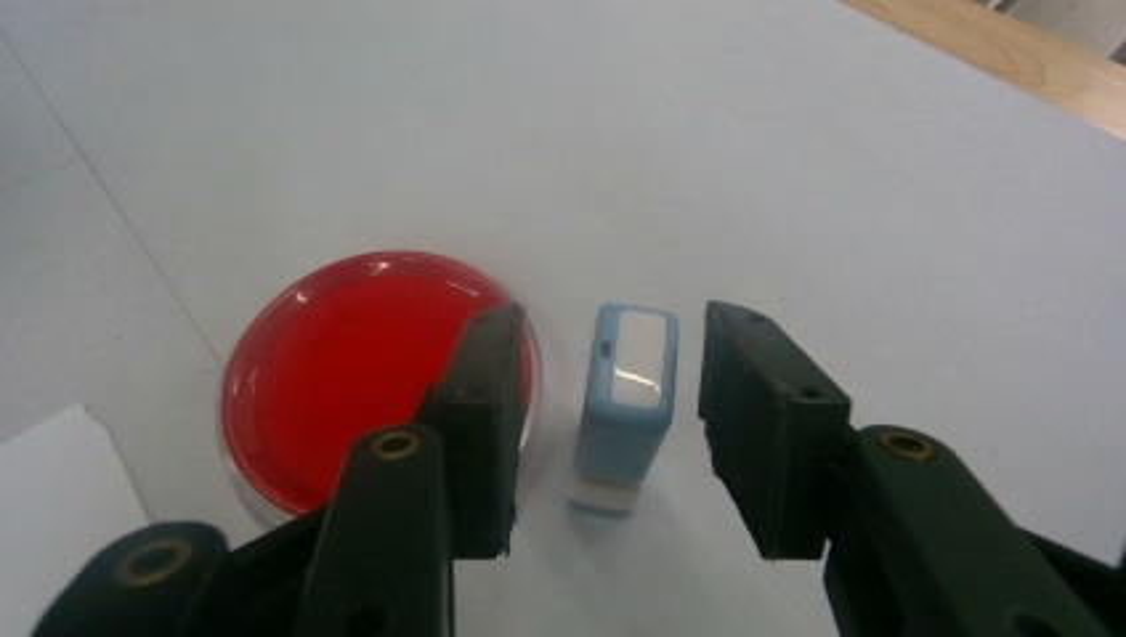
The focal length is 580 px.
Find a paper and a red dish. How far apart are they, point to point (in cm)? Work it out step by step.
Paper: at (67, 497), depth ≈ 13.8 cm
Red dish: at (346, 346), depth ≈ 14.8 cm
Difference across the image ≈ 7.3 cm
Depth difference = 14.8 - 13.8 = 1.0 cm
Straight-line distance = sqrt(difference across the image^2 + depth difference^2) = sqrt(7.3^2 + 1.0^2) = 7.4 cm
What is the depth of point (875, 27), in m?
0.26
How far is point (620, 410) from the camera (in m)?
0.10
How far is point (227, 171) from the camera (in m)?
0.20
